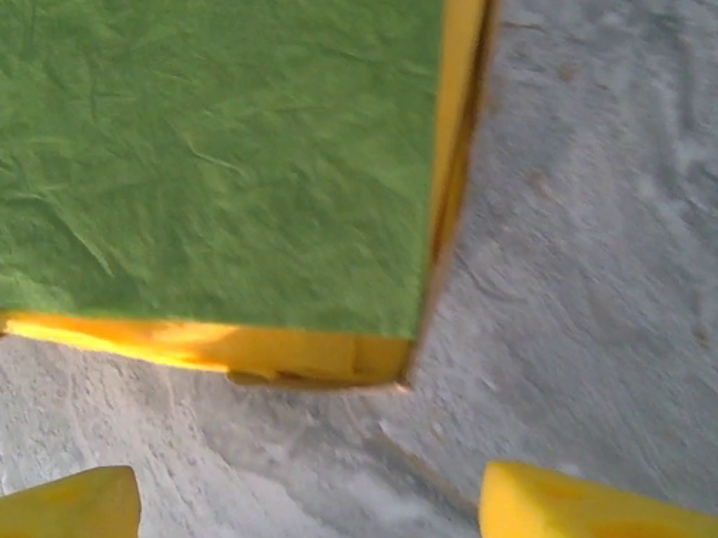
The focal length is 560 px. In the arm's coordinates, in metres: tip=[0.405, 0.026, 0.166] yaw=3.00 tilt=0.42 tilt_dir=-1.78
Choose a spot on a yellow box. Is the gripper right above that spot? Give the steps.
Yellow box: at (265, 348)
Going straight down, the gripper lands at: (298, 381)
Gap right in the picture ≈ -0.012 m
Gap up in the picture ≈ 0.010 m
Picture right, in the arm's axes = (cos(yaw), sin(yaw)) = (cos(3.00), sin(3.00)) = (-0.990, 0.141)
Picture up, in the arm's axes = (-sin(yaw), cos(yaw)) = (-0.141, -0.990)
Move = gap right * picture right + gap up * picture up = -0.012 * (-0.990, 0.141) + 0.010 * (-0.141, -0.990) = (0.010, -0.012) m
Goal = tip + move = (0.405, 0.026) + (0.010, -0.012) = (0.415, 0.014) m
Distance to move = sqrt(0.010^2 + (-0.012)^2) = 0.016 m
Lined up (within 0.02 m)? 0.016 < 0.02, so yes
